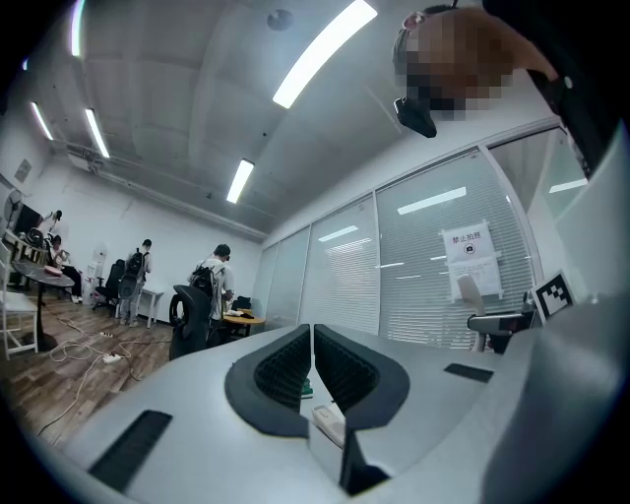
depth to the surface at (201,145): 2.18 m
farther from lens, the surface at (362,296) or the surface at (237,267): The surface at (237,267)
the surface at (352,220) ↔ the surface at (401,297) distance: 0.95 m
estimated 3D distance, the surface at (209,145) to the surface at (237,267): 2.92 m
